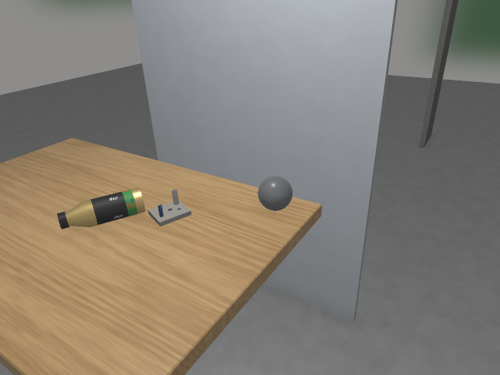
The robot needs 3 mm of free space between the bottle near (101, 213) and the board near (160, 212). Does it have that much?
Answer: yes
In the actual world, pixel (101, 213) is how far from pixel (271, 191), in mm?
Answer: around 313 mm
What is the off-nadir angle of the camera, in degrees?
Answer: around 62°
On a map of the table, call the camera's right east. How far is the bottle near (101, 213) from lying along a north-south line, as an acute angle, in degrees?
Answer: around 63°
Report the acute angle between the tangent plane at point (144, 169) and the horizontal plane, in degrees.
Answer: around 0°
